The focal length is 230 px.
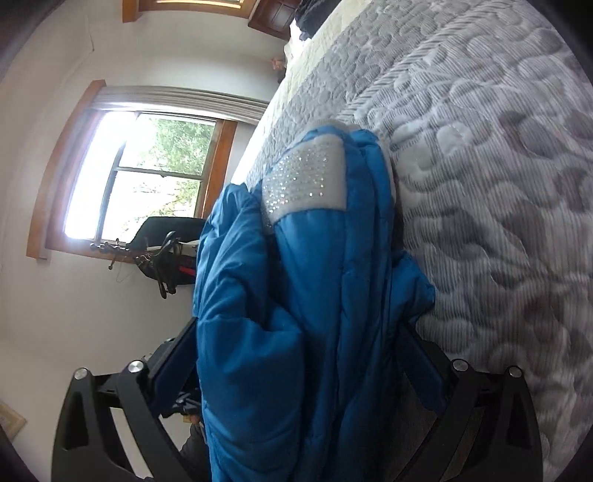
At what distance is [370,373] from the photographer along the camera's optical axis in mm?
88

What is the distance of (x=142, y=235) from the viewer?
4.537 ft

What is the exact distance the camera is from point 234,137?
77.98 inches

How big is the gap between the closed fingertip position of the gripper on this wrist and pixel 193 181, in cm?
216.2

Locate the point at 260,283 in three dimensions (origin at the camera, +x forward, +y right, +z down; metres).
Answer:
(0.092, -0.015, 0.013)

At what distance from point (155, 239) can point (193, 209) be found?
0.590m

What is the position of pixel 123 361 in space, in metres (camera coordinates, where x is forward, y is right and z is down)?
(1.335, -1.446, 0.903)

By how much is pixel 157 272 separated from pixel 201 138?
1479mm

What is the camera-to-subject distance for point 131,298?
1.485m

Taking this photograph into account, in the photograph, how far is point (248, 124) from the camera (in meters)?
2.037

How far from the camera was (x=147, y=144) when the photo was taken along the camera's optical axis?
174.3cm

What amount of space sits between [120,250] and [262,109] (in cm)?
184.6

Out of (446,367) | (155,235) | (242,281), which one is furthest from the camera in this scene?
(155,235)

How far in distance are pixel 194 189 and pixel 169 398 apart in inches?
85.35

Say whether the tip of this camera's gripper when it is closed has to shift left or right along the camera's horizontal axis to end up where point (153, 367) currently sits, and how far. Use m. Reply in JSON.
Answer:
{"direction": "left", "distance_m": 0.055}

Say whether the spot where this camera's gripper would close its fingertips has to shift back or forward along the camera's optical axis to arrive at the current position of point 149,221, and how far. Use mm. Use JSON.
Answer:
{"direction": "forward", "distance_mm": 1271}

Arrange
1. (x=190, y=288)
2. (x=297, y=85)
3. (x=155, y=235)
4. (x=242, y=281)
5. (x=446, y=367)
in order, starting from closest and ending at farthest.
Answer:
(x=446, y=367), (x=242, y=281), (x=297, y=85), (x=155, y=235), (x=190, y=288)

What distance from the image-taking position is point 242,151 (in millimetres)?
2004

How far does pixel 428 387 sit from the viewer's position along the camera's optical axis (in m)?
0.064

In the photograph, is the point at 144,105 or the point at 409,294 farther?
the point at 144,105

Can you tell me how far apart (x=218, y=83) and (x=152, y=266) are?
2080mm

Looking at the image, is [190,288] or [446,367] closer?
[446,367]

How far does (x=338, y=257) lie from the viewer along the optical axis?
90mm

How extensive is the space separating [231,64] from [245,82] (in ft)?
1.329

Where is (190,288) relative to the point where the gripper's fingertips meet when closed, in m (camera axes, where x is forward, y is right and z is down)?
(1.601, -0.873, 0.253)

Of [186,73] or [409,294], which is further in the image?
[186,73]

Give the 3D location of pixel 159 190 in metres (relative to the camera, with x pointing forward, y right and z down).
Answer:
(1.783, -1.265, -0.585)
